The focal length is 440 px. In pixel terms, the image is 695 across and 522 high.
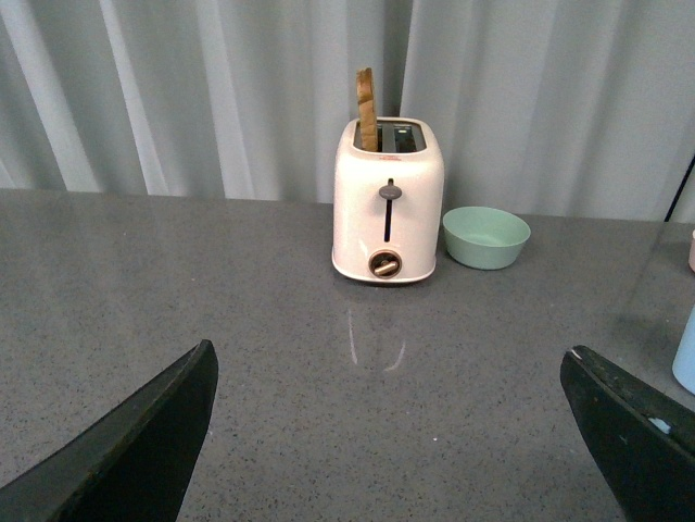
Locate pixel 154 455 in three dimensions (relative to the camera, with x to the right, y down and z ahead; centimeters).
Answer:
(-3.3, 3.2, 7.4)

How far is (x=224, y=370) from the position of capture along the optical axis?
0.43 m

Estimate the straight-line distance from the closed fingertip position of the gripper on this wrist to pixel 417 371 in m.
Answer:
0.34

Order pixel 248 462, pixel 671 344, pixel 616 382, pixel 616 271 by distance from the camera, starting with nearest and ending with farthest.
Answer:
pixel 616 382
pixel 248 462
pixel 671 344
pixel 616 271

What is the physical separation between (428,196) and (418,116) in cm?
24.2

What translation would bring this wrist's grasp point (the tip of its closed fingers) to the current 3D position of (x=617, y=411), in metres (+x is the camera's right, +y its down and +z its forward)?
(0.042, 0.006, -0.020)

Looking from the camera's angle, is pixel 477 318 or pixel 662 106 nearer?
pixel 477 318

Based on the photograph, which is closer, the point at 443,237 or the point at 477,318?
the point at 477,318

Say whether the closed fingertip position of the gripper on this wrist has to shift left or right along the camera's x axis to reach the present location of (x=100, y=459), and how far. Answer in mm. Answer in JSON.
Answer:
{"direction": "left", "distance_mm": 46}

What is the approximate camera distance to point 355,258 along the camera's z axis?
1.739ft

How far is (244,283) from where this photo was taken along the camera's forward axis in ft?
1.85

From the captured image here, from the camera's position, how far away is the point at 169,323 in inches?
19.36

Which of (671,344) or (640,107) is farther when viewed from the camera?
(640,107)

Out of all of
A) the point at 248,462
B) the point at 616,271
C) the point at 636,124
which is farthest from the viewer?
the point at 636,124

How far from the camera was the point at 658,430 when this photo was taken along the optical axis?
7.3cm

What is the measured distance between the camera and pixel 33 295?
540 millimetres

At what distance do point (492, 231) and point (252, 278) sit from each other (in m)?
0.37

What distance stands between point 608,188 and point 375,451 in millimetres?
610

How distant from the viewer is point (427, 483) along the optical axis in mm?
330

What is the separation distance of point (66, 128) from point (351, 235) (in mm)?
573

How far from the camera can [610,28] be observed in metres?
0.59

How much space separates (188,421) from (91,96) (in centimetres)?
82.4

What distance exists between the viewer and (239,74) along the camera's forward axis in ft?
2.15

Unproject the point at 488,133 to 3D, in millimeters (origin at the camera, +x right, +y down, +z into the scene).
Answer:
(220, -209, 674)

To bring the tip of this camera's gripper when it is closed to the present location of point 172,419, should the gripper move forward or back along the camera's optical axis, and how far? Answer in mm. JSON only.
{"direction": "back", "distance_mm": 22}

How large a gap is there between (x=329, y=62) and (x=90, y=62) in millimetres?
394

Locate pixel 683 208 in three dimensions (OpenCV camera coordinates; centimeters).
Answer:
(56.3, -9.9, 71.9)
